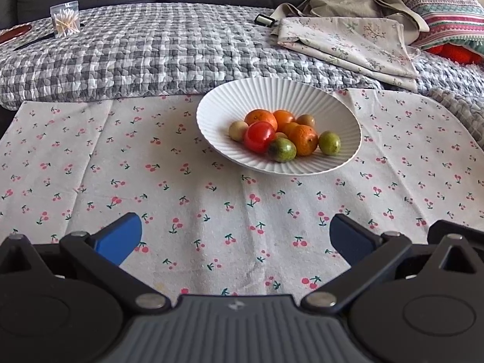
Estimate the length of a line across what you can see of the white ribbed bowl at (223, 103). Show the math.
True span ≈ 21.1 cm
Edges: (196, 121), (361, 132)
Apparent span = √((361 − 196)² + (132 − 121)²) = 165 px
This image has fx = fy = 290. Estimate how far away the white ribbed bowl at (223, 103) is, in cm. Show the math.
Distance from the camera = focal length × true span / apparent span = 290 × 21.1 / 165 = 37.1 cm
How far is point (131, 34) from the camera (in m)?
0.52
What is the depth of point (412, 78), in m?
0.51
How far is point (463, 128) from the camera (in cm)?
39.4
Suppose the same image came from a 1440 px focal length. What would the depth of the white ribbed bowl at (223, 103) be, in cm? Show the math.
Distance from the camera = focal length × true span / apparent span = 1440 × 21.1 / 165 = 184.1 cm
